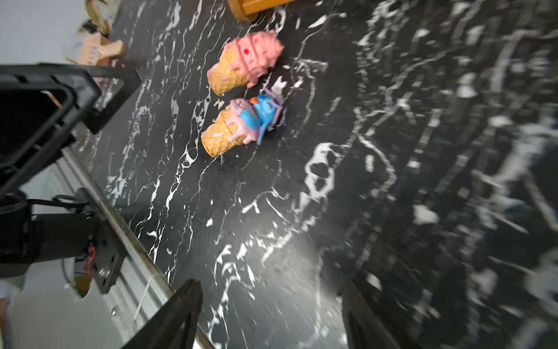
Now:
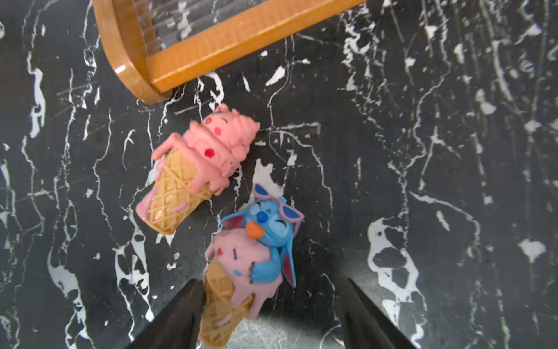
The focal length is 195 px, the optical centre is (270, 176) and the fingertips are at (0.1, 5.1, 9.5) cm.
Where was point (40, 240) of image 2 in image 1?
[173, 85]
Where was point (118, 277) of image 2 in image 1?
[192, 116]
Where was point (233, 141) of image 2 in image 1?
[261, 50]
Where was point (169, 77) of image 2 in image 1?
[252, 4]
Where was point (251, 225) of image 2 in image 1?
[253, 99]
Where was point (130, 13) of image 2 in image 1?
out of view
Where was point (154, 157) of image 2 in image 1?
[224, 48]
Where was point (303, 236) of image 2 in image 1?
[280, 134]
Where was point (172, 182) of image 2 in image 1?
[224, 61]
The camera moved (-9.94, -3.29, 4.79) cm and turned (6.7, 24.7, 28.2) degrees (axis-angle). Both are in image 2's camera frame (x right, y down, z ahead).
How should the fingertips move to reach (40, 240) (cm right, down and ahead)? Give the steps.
Same point in image 1: (173, 85)
Lens distortion: small, but non-square pixels can throw off triangulation
Estimated depth ≈ 14.2 cm
Right of the camera ≈ -16.8 cm
Down from the camera ≈ 4.4 cm
Offset = (right, down, depth) − fingertips = (-16.8, 4.4, 14.2) − (0.1, 5.1, 9.5) = (-16.9, -0.7, 4.7) cm
Between the fingers? no
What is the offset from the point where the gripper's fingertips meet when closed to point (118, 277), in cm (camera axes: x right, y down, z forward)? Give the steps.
Same point in image 1: (192, 116)
Lens distortion: small, but non-square pixels can throw off triangulation
Estimated depth ≈ 13.2 cm
Right of the camera ≈ -10.3 cm
Down from the camera ≈ 6.3 cm
Offset = (right, down, depth) − fingertips = (-10.3, 6.3, 13.2) − (0.1, 5.1, 9.5) = (-10.4, 1.2, 3.7) cm
Between the fingers? no
